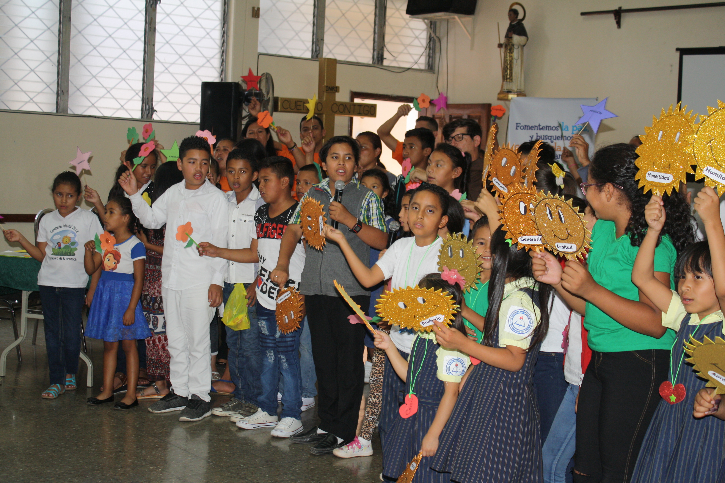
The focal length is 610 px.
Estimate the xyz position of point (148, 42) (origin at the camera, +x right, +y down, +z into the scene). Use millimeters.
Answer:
(-2364, -2201, 6781)

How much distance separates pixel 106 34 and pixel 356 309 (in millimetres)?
5925

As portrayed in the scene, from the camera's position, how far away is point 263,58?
7.12 meters

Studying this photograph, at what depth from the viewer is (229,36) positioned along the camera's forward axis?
6996 millimetres

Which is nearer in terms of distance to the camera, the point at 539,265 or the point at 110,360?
the point at 539,265

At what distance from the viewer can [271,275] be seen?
3055 mm

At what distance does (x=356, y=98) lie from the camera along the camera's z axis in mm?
7824

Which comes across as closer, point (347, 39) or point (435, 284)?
point (435, 284)

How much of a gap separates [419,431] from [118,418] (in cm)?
200

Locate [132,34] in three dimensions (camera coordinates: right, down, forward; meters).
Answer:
(-2.52, -2.28, 6.73)

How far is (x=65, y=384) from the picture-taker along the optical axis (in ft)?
12.4

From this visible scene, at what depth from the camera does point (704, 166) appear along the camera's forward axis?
152 cm

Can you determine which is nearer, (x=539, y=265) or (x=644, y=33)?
(x=539, y=265)

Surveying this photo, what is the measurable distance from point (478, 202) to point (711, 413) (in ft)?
3.27

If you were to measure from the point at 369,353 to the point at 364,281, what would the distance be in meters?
1.46

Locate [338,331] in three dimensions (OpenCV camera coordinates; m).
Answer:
(-0.11, 0.44, 2.96)

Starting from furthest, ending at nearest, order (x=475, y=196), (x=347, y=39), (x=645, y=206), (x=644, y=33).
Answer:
1. (x=347, y=39)
2. (x=644, y=33)
3. (x=475, y=196)
4. (x=645, y=206)

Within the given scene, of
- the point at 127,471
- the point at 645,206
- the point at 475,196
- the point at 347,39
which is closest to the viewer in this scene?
the point at 645,206

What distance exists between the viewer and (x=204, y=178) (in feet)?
11.4

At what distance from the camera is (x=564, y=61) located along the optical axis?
665 cm

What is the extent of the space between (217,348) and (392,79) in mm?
4841

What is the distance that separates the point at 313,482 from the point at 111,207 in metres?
1.99

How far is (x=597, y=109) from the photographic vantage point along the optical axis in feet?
10.3
